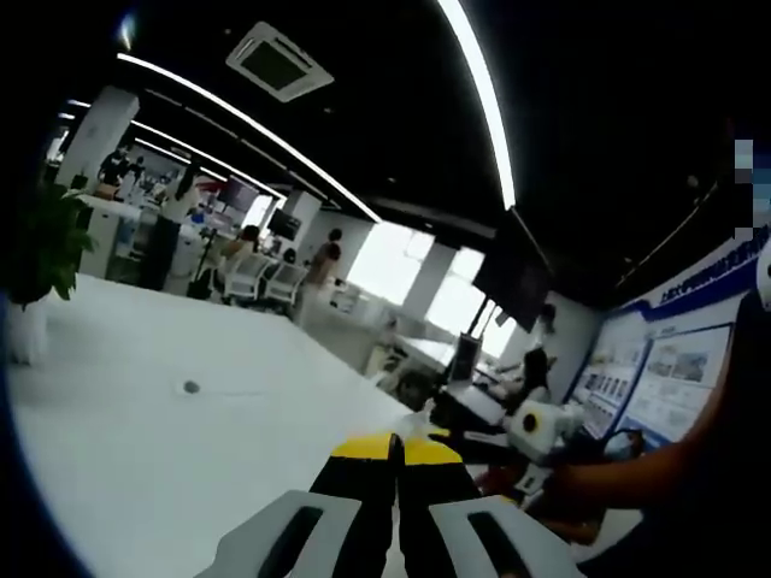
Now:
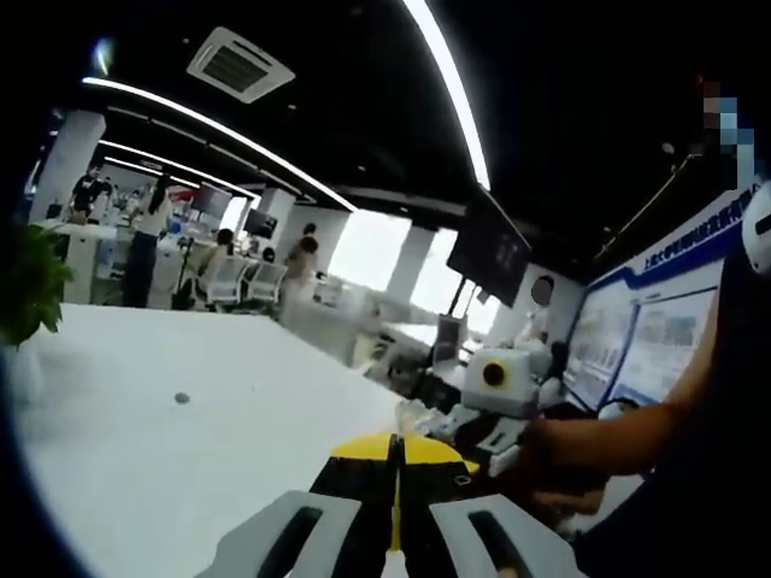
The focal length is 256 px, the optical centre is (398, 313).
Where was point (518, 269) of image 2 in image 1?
[541, 295]
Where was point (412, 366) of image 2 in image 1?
[423, 382]
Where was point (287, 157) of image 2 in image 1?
[317, 161]
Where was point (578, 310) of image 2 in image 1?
[593, 340]
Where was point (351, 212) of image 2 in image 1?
[375, 223]
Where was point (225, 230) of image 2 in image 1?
[253, 227]
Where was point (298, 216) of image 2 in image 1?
[323, 221]
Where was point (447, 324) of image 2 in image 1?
[466, 344]
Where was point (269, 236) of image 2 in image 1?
[291, 238]
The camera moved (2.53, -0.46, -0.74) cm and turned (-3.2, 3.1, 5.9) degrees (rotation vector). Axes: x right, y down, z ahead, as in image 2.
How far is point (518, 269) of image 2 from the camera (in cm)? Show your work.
In image 1: (541, 295)
Lens distortion: too large to triangulate
Depth ~ 116.2 cm
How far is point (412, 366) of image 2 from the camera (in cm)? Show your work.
In image 1: (423, 382)
Lens distortion: small
Without the rotation = (423, 382) rotated by (3.2, -3.1, -5.9) degrees = (415, 364)
Parallax in x = 415 - 412 = 3 px, too small to triangulate
Depth ~ 240.6 cm
